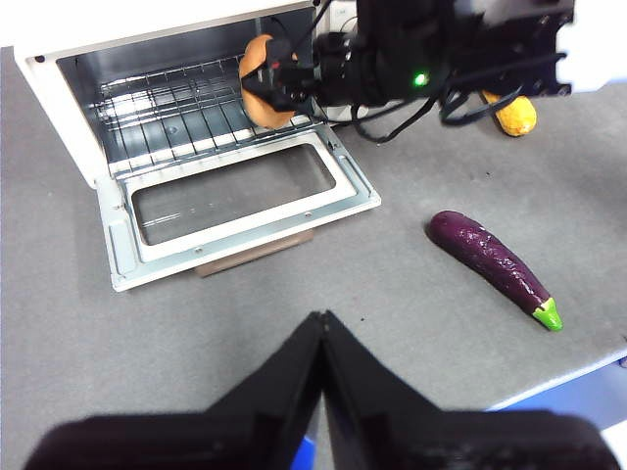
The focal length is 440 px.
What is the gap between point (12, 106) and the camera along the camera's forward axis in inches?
25.67

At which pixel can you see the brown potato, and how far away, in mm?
(263, 108), 497 mm

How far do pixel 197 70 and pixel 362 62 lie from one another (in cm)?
34.6

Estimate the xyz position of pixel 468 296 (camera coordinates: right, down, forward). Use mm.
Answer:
(159, 65, 480)

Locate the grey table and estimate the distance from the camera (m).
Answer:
(393, 294), 0.481 m

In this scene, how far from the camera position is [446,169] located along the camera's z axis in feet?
1.931

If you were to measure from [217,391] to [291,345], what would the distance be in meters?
0.349

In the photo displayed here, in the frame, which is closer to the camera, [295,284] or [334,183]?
[295,284]

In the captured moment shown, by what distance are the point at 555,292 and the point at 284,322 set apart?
29.4cm

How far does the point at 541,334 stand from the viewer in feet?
1.495

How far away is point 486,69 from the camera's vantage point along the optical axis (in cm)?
32.6

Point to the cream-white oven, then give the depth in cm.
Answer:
(59, 83), 40.8 cm

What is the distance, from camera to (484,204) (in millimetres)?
555

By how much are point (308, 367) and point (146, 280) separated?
37.9cm

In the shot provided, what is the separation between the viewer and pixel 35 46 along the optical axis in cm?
38.4

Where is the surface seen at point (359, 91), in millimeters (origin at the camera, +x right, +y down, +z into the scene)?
(34, -127, 393)

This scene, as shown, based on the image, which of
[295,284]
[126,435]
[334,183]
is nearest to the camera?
[126,435]

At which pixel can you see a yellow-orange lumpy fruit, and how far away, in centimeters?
(516, 114), 60.7 centimeters

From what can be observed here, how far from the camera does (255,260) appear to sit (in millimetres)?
504

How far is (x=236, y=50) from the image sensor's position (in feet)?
2.132

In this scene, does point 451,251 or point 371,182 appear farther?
point 371,182
